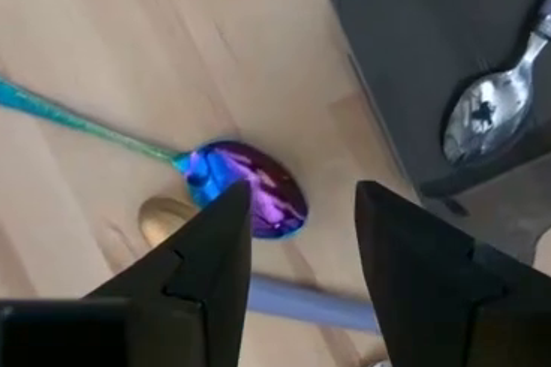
**Question:** Looking at the image, how far left or right of the fingertips is the silver spoon located at [493, 107]? No need to be exact. Write numbers in words.
**Answer:** Right: ten centimetres.

